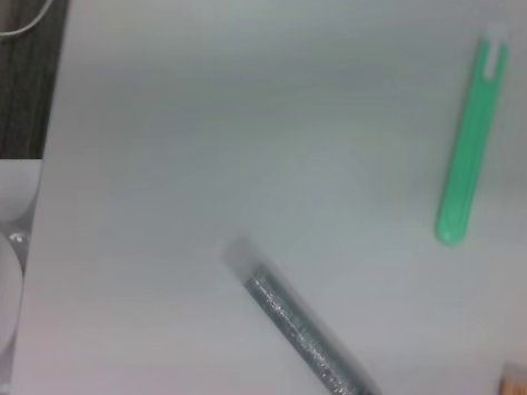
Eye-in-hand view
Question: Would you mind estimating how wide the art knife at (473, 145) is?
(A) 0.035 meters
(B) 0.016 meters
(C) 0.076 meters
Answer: (B) 0.016 meters

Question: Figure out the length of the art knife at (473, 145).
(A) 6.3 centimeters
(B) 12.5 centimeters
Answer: (B) 12.5 centimeters

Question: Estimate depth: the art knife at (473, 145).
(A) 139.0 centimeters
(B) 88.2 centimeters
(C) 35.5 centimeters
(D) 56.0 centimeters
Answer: (C) 35.5 centimeters

